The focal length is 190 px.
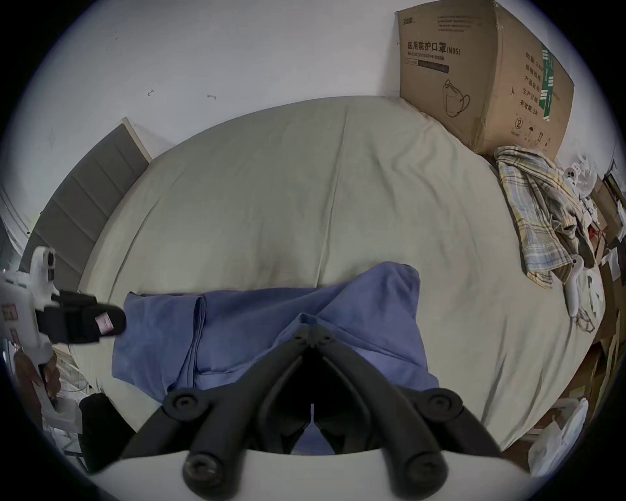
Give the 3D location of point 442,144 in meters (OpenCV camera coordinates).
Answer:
(0.332, -0.275, 0.348)

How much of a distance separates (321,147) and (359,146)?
0.086m

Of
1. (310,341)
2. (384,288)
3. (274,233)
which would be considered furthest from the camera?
(274,233)

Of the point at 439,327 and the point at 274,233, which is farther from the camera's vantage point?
the point at 274,233

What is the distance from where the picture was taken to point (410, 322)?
0.151 metres

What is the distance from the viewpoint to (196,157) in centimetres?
51.2

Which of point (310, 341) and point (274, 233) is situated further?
point (274, 233)

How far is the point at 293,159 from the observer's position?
364 mm

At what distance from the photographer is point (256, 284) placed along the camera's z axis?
8.68 inches

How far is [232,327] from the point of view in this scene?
18.7 cm

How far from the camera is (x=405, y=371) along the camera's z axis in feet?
0.437

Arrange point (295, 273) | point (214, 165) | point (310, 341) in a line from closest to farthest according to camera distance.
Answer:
point (310, 341) < point (295, 273) < point (214, 165)

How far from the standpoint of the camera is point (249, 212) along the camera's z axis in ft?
0.959

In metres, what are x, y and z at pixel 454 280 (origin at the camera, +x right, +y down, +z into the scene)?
(0.174, 0.037, 0.182)

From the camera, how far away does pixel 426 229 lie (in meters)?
0.226

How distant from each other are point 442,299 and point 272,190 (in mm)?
310

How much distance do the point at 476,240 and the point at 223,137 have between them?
31.65 inches

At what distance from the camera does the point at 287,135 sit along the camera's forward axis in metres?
0.449

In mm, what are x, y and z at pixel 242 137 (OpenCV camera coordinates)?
(-233, -373, 510)

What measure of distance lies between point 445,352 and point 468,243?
0.156m

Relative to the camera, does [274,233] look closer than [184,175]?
Yes

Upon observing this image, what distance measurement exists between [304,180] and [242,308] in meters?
0.235

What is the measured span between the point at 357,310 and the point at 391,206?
0.173m
